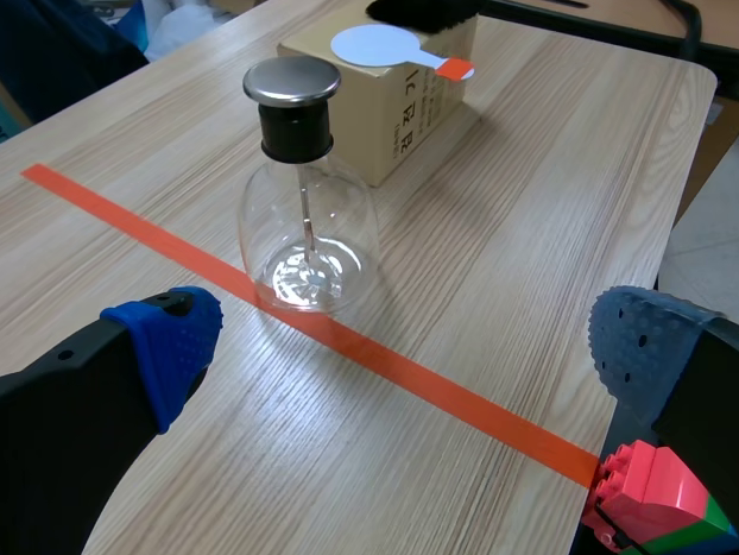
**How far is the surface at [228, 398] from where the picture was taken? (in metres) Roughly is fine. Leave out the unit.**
0.29

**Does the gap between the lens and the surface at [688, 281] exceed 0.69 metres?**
yes

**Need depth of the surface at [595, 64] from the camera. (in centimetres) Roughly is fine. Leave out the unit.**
55

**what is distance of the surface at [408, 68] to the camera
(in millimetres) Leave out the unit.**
363

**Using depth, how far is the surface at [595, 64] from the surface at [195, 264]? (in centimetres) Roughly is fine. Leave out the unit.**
51

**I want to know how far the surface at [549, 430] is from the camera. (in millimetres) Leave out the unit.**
274

